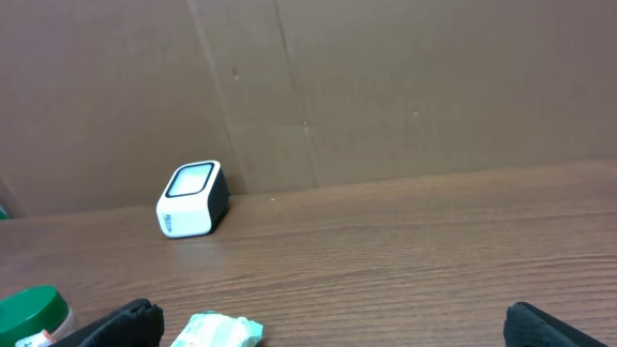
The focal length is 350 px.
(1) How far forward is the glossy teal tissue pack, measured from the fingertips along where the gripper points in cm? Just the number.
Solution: 15
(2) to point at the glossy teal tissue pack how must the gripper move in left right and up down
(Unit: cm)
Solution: 11 left; 18 down
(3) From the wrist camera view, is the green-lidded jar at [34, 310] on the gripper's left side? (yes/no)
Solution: Yes.
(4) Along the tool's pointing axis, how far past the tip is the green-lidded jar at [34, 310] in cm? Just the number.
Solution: 16
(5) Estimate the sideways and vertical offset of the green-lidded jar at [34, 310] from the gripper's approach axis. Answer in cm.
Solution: 27 left; 15 down
